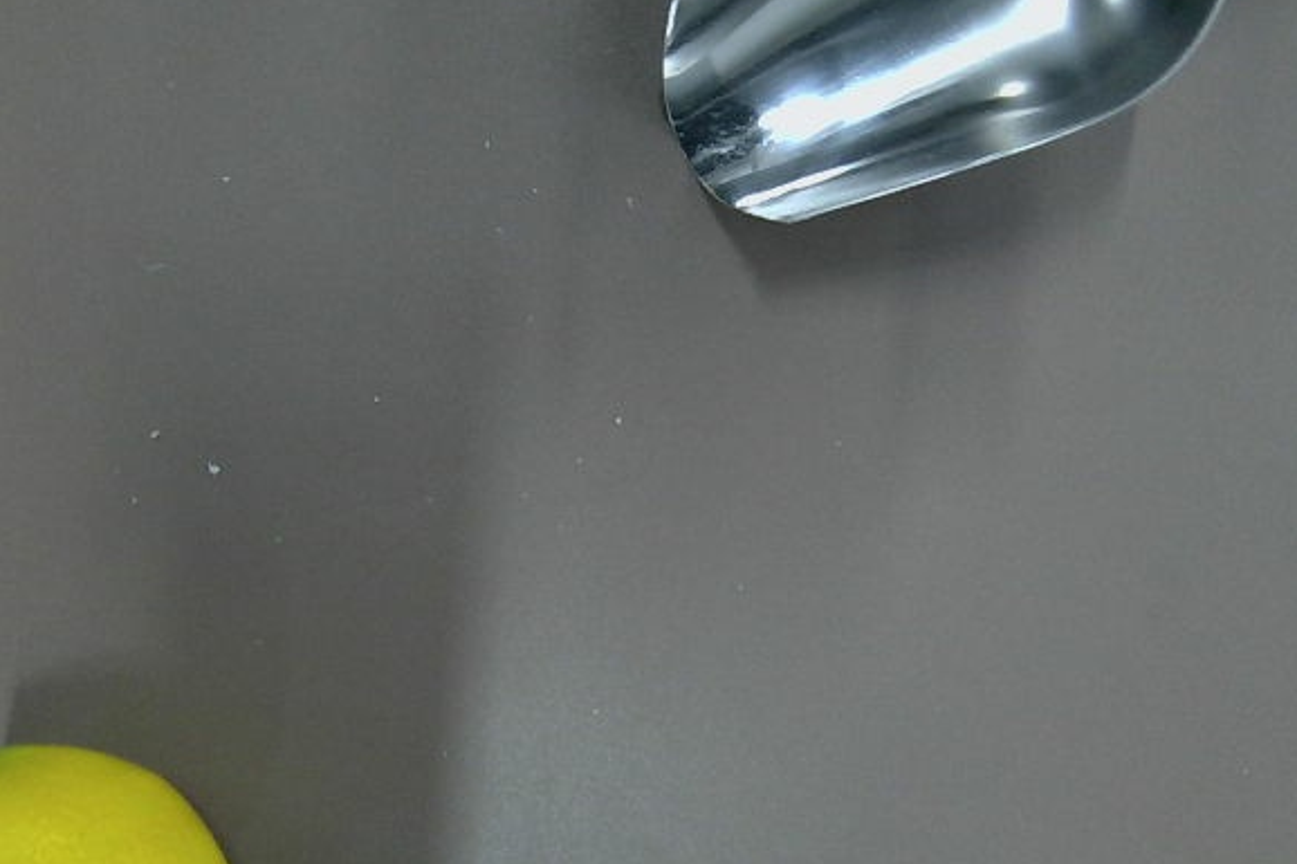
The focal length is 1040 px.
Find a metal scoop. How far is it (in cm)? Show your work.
Pixel: (936, 59)
Endpoints: (663, 78), (1165, 78)
Size in pixels = 1165 − 663 = 502 px
Real size ≈ 13.2 cm
Depth = focal length × real size / size in pixels = 1040 × 13.2 / 502 = 27.3 cm
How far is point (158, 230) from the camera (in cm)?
30.1
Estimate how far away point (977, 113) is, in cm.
28.0
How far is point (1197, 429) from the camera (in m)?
0.314
